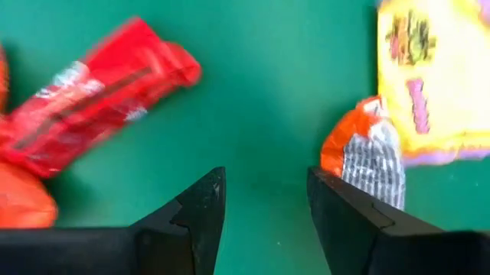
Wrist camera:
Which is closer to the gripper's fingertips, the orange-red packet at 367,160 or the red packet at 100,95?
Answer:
the orange-red packet
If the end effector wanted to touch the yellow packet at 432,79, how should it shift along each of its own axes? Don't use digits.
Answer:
three inches to the right / two inches up / one inch forward
